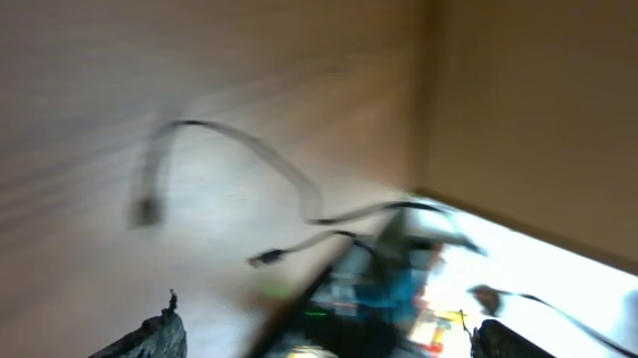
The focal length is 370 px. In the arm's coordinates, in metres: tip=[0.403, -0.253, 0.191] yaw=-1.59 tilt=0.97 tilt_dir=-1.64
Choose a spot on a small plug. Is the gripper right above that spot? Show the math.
Small plug: pixel (272, 256)
Spot straight below the gripper: (19, 158)
Error right in the image ≈ 0.203 m
Error up in the image ≈ -0.197 m
Image right, in the arm's axes = (cos(yaw), sin(yaw)) = (cos(-1.59), sin(-1.59)) = (-0.019, -1.000)
Image up, in the arm's axes = (-sin(yaw), cos(yaw)) = (1.000, -0.019)
Move = error right × image right + error up × image up = 0.203 × (-0.019, -1.000) + (-0.197) × (1.000, -0.019) = (-0.201, -0.199) m
Goal = tip + move = (0.403, -0.253) + (-0.201, -0.199) = (0.202, -0.452) m
Length of the move = √((-0.201)² + (-0.199)²) = 0.283 m
Lined up (within 0.02 m)? 0.283 ≥ 0.02, so no
